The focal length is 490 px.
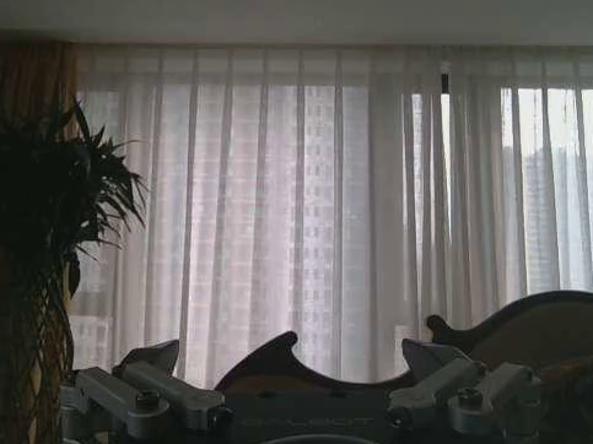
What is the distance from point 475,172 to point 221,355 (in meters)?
1.604

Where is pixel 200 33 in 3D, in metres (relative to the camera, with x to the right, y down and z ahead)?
(-0.470, -0.919, 2.357)

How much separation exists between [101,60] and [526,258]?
2467mm

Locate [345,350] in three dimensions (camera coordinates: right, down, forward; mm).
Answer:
(239, 637, 2391)

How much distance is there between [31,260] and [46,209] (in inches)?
7.74

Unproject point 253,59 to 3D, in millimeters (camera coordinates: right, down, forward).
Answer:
(-234, -869, 2602)

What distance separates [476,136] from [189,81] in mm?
1545

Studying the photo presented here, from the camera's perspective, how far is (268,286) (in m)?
2.429

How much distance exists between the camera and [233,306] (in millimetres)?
2410

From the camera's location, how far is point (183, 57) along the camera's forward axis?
2600mm

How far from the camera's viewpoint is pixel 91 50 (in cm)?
254.5

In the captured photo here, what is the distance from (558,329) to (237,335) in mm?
1391

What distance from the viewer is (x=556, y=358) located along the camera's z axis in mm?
1736

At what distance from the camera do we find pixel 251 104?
8.424ft

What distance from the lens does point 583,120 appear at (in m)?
2.622

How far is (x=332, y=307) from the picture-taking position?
2.421 m

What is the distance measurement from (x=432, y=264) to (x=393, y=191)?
41.6cm

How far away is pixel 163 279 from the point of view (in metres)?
2.429
